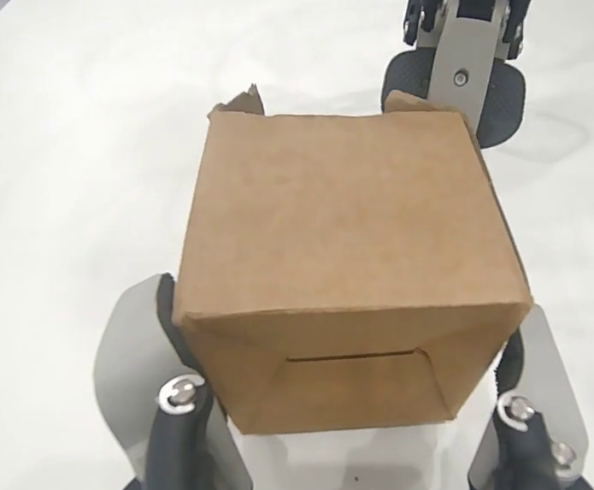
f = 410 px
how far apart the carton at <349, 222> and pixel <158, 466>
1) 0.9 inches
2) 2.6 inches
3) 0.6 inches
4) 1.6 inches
2) 2.6 inches
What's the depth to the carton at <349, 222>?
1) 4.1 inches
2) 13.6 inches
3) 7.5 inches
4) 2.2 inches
1) 4.1 inches
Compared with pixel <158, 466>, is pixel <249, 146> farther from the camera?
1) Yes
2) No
1) Yes
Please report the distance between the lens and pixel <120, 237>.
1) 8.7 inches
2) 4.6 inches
1) 8.7 inches
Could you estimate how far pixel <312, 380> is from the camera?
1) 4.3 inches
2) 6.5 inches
1) 4.3 inches
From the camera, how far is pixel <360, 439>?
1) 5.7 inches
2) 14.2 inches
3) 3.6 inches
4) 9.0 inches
1) 5.7 inches
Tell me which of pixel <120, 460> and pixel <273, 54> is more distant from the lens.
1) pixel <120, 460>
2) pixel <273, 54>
2) pixel <273, 54>
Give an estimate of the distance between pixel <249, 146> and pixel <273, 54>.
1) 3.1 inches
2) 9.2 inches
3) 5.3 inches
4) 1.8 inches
2) 9.2 inches
